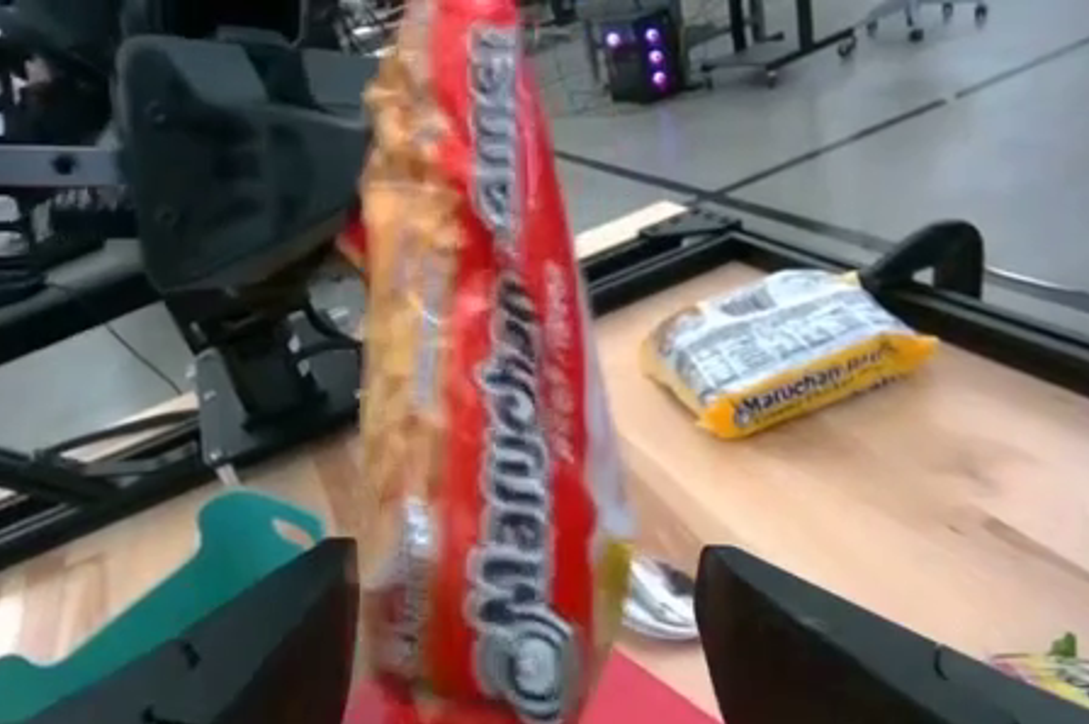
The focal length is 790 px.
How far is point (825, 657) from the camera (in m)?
0.07
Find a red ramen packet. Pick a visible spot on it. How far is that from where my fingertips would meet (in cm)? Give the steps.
Where the fingertips would meet: at (535, 575), depth: about 10.9 cm
Red ramen packet: at (497, 513), depth: about 10.0 cm
Ahead = object depth - fingertip depth = 10.0 - 10.9 = -0.9 cm
Right of the fingertips: about -0.6 cm
Down from the fingertips: about -0.9 cm
Distance = sqrt(ahead^2 + right^2 + down^2) = sqrt((-0.9)^2 + (-0.6)^2 + (-0.9)^2) = 1.4 cm
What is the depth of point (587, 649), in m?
0.10
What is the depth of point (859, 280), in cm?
48.6
